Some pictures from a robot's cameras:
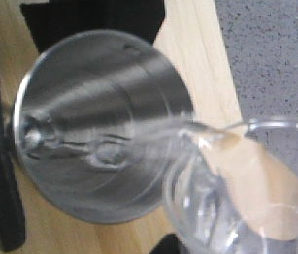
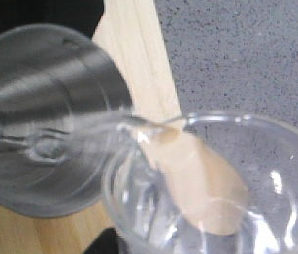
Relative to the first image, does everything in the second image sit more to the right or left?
left

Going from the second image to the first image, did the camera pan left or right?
left

